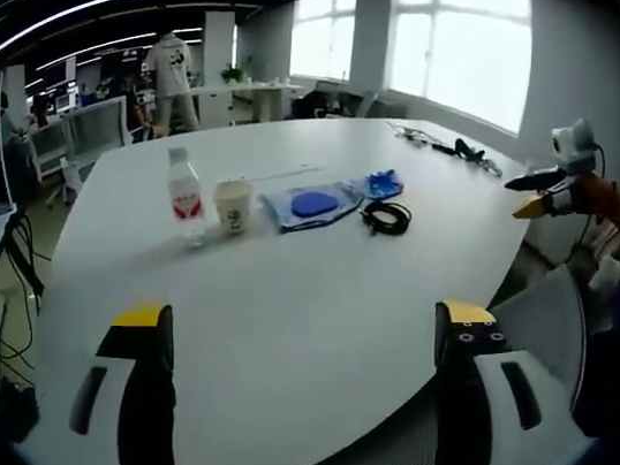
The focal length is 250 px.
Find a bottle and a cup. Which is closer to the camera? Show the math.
Bottle: pixel (184, 195), depth ≈ 34.4 cm
Cup: pixel (233, 205), depth ≈ 40.0 cm
Depths: 34.4 < 40.0
Answer: bottle
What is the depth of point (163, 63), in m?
1.948
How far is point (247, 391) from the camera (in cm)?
20.5
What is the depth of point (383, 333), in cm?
27.7
